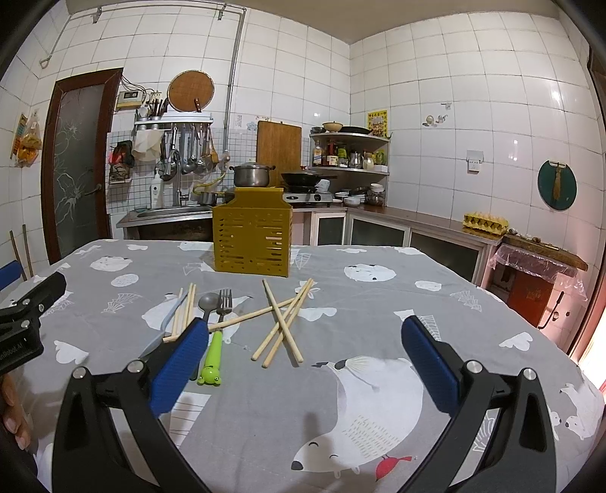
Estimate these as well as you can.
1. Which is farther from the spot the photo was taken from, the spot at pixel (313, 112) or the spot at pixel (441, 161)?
the spot at pixel (313, 112)
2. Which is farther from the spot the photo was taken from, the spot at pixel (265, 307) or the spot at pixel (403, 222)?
the spot at pixel (403, 222)
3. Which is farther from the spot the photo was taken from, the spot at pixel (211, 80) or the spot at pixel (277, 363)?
the spot at pixel (211, 80)
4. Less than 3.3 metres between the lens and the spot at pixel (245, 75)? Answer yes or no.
yes
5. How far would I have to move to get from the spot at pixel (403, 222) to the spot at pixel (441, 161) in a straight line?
around 0.8 metres
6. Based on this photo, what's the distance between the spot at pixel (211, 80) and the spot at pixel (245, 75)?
around 0.3 metres
